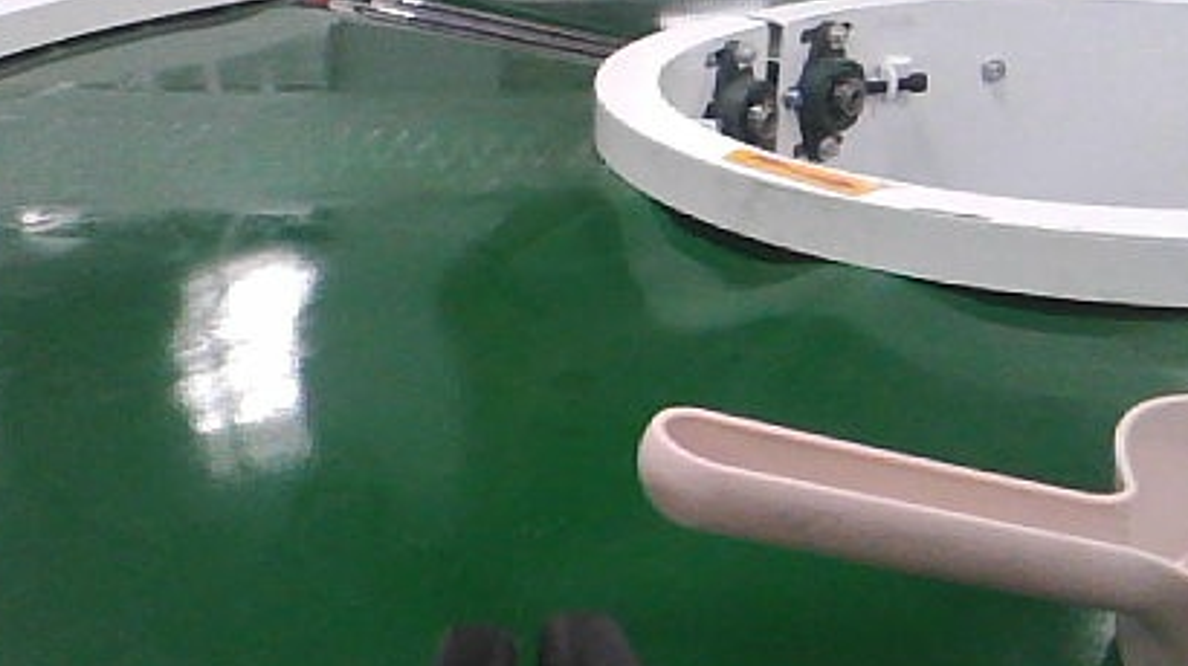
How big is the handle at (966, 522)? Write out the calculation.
Physical size ≈ 12.1 cm
Edge pixels: (638, 458), (1170, 562)
Size in pixels = √((1170 − 638)² + (562 − 458)²) = 542 px
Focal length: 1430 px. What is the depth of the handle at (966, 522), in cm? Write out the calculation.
Depth = focal length × physical size / size in pixels = 1430 × 12.1 / 542 = 31.9 cm
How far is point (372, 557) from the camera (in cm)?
44.8
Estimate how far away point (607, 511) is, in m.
0.47
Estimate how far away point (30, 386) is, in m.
0.56
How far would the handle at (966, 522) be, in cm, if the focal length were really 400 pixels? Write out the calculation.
Depth = focal length × physical size / size in pixels = 400 × 12.1 / 542 = 8.9 cm
